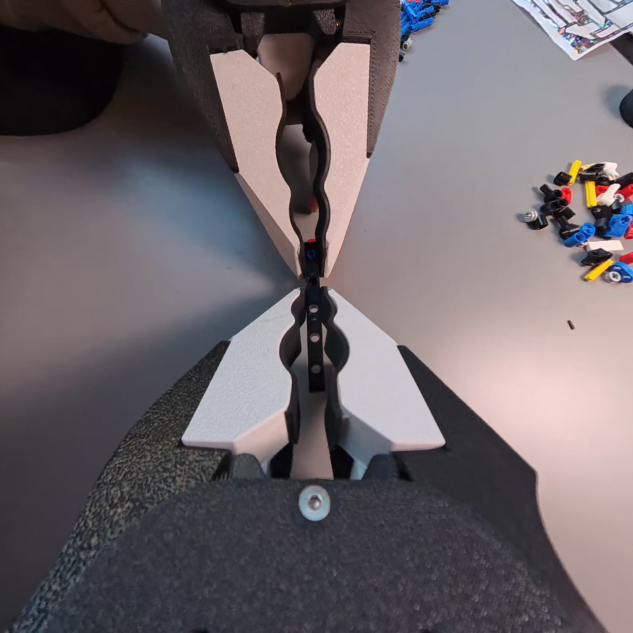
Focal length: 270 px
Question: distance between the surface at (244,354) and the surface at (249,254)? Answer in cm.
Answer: 10 cm

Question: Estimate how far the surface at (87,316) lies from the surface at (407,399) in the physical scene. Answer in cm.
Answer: 19 cm

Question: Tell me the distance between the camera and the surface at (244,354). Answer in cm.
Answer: 9 cm

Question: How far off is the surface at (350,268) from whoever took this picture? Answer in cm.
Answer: 18 cm

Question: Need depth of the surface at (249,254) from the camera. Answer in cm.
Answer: 17 cm

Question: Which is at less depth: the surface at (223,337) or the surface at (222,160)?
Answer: the surface at (223,337)

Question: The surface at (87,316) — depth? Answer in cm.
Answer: 16 cm

